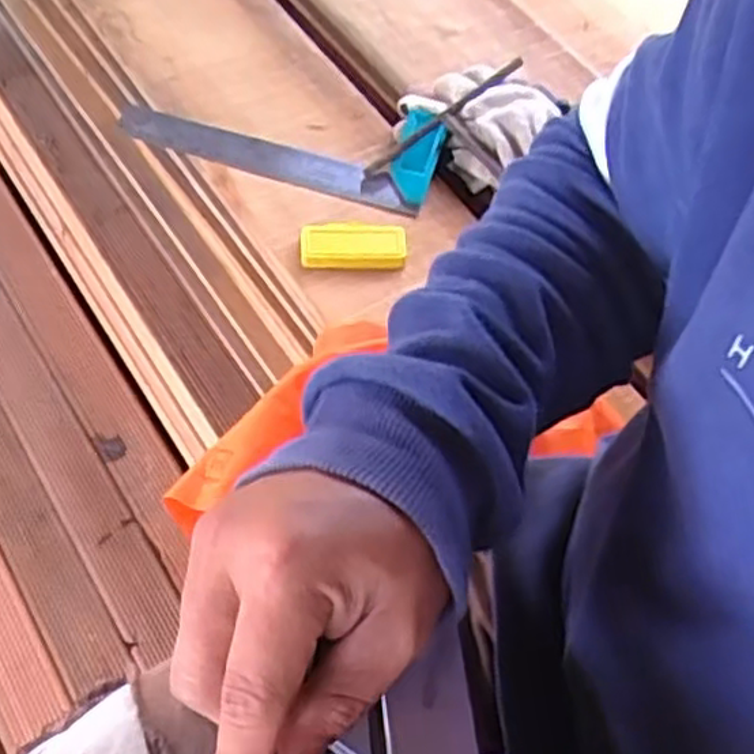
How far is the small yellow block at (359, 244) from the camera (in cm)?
74.4
